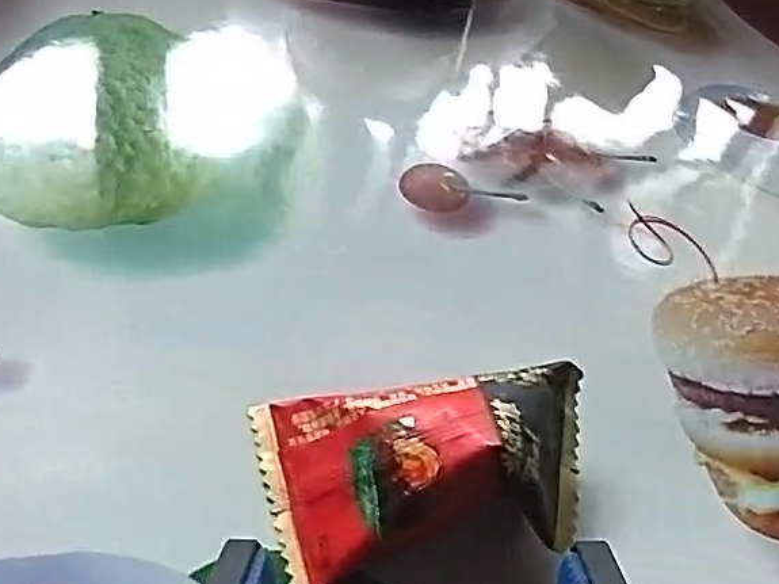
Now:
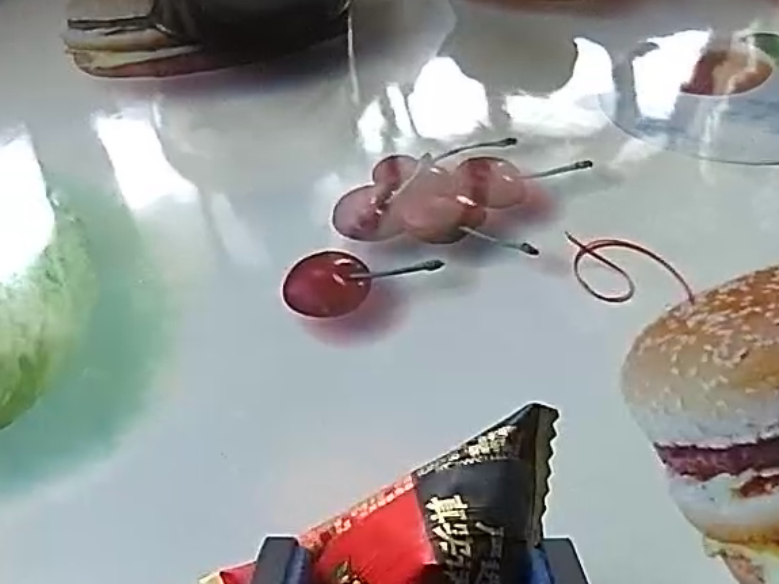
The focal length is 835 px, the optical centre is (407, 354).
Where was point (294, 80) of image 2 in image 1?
[423, 31]
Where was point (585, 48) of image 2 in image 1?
[662, 74]
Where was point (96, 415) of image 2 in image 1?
[232, 233]
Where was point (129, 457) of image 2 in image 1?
[255, 270]
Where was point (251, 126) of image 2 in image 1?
[387, 56]
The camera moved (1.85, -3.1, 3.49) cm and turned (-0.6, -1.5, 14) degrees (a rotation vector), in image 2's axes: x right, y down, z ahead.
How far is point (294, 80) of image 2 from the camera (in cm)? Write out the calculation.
Same point in image 1: (423, 31)
Lens distortion: too large to triangulate
Depth ≈ 22.3 cm
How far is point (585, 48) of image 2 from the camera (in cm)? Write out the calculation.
Same point in image 1: (662, 74)
Lens distortion: too large to triangulate
Depth ≈ 24.6 cm
